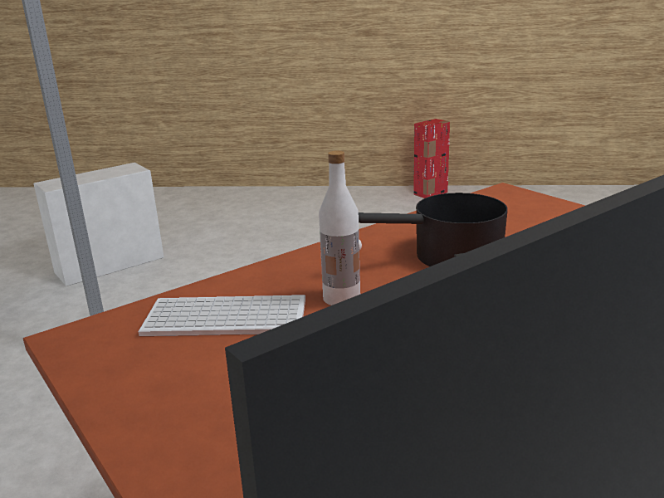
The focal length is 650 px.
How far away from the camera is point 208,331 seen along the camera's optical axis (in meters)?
1.20

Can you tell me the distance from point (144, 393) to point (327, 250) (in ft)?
1.38

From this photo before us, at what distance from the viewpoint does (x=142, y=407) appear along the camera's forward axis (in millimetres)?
1010

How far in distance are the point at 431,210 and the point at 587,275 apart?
38.55 inches

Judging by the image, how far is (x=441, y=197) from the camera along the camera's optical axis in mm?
1530

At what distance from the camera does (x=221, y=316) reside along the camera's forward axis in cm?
123.0

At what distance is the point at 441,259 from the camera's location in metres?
1.40

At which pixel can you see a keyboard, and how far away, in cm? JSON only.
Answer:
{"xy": [221, 315], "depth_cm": 123.3}

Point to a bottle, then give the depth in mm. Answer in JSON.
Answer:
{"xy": [339, 236], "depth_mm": 1223}

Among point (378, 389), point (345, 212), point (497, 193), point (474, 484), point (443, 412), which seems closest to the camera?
point (378, 389)

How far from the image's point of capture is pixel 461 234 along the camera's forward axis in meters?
1.36

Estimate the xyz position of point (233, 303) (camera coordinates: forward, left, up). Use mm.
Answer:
(1277, 193, -107)

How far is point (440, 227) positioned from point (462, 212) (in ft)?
0.64

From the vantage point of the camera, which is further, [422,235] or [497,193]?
[497,193]

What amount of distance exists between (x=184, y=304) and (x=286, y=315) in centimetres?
21.7

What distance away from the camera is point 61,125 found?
2.08 meters

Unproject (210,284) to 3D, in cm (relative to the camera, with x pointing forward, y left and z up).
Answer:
(139.8, 26.2, -7.6)

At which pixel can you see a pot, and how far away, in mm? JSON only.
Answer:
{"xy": [446, 234], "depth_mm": 1373}

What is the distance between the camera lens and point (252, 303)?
4.179 feet

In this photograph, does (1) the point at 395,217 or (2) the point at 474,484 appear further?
(1) the point at 395,217
